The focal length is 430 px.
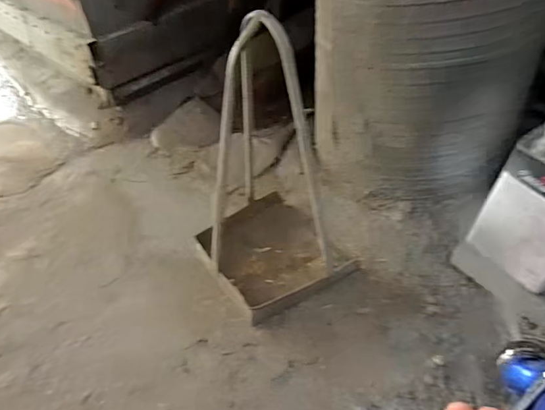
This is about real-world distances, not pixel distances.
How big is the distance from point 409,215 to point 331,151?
0.779ft

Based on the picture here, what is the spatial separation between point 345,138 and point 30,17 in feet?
4.290

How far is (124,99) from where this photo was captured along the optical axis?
146.5 cm

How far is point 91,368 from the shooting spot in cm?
82.2

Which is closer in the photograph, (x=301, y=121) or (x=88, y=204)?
(x=301, y=121)

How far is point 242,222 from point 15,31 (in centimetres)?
152.9

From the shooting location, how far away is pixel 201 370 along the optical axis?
0.808m

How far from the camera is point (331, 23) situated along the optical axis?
0.909 m

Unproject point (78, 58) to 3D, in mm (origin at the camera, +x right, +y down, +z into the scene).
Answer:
(-638, -479, 1385)

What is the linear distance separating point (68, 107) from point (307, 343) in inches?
48.33

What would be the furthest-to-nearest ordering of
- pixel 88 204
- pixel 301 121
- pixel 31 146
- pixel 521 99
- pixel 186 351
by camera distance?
1. pixel 31 146
2. pixel 88 204
3. pixel 521 99
4. pixel 186 351
5. pixel 301 121

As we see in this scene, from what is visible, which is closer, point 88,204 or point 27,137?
point 88,204

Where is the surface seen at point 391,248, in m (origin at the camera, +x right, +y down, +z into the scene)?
(0.262, 0.098, 0.981)

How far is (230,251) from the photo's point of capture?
1035 millimetres

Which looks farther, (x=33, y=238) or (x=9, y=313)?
(x=33, y=238)

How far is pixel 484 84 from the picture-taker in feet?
2.770

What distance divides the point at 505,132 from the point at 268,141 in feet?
1.966

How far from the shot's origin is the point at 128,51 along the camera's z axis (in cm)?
135.3

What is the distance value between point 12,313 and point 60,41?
932 millimetres

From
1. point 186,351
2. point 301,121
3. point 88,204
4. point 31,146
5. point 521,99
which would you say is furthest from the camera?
point 31,146

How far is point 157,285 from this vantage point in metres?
0.969

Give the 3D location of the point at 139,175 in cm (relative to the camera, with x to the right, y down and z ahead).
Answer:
(-40.7, -8.9, 129.2)

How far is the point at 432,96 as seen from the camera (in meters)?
0.855
